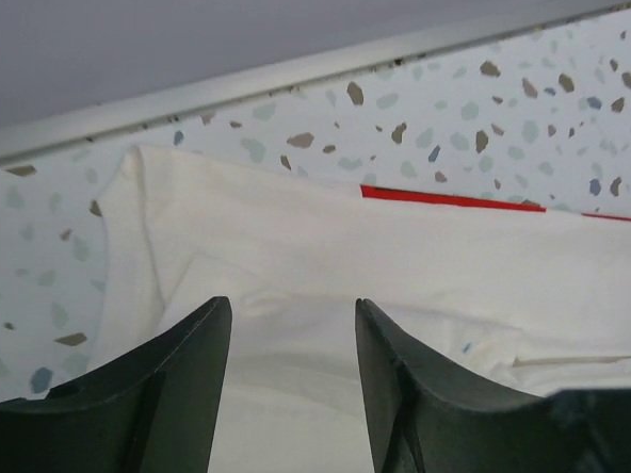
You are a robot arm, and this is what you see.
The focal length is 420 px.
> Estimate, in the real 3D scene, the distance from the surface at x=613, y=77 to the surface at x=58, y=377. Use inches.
20.5 inches
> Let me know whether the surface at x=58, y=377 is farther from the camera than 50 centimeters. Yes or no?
no
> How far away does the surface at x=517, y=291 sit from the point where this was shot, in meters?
0.330 meters
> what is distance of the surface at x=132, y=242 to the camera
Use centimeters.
28.4 centimeters
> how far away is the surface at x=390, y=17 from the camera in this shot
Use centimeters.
34.7 centimeters
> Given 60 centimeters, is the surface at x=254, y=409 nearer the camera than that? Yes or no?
yes
